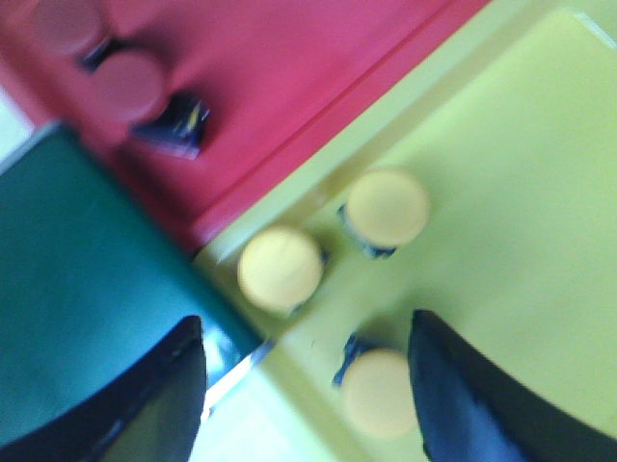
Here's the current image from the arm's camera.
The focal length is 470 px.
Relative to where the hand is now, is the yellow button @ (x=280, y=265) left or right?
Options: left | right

left

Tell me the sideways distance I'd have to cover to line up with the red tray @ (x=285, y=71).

17 millimetres to the left

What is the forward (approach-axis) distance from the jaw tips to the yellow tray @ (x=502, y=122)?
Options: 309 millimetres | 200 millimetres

200 millimetres

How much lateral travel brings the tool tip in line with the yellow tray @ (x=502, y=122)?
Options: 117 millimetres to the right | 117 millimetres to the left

117 millimetres to the right

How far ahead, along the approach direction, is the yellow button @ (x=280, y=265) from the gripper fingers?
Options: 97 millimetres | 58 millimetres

97 millimetres

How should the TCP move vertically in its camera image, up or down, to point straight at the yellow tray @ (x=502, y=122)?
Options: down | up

up

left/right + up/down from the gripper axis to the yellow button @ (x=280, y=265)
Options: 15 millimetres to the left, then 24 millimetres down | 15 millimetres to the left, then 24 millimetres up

15 millimetres to the left, then 24 millimetres down

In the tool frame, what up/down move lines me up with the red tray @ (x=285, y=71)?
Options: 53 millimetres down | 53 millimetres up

53 millimetres up

